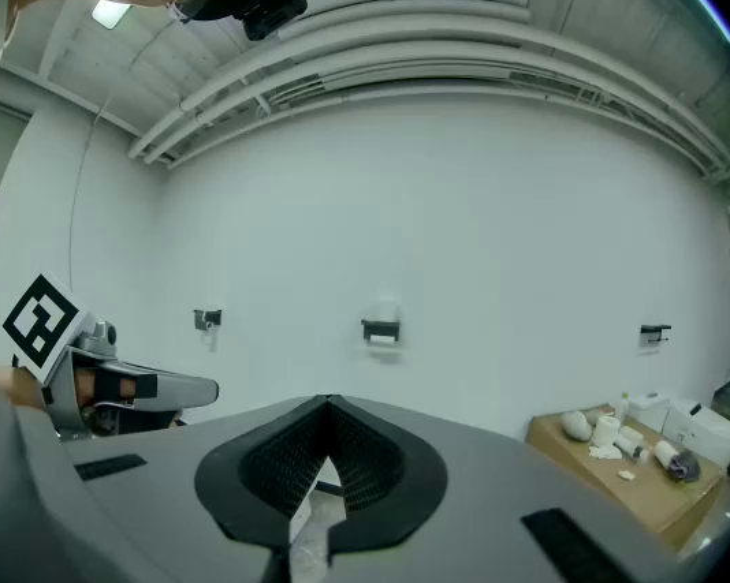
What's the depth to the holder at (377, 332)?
923 mm
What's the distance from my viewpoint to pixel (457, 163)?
972 mm
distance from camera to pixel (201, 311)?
1064 mm
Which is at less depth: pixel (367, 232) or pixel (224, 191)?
pixel (367, 232)
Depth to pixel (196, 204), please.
1293 mm
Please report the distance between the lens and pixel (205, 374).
1140 mm
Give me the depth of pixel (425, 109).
1025 mm
